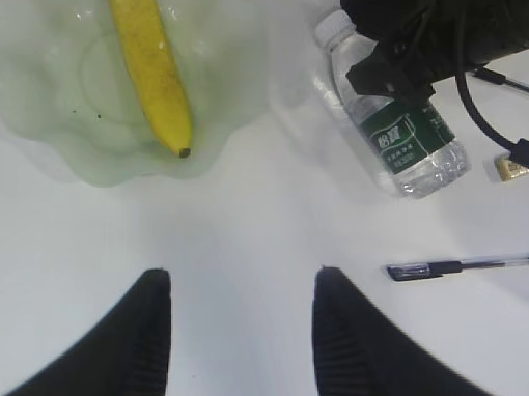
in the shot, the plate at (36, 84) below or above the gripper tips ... above
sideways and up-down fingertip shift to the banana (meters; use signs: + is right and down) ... -0.08, -0.02
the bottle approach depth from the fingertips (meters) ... 0.31
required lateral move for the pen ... right
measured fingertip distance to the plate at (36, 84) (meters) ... 0.34
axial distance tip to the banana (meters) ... 0.32
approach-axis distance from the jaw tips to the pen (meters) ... 0.29
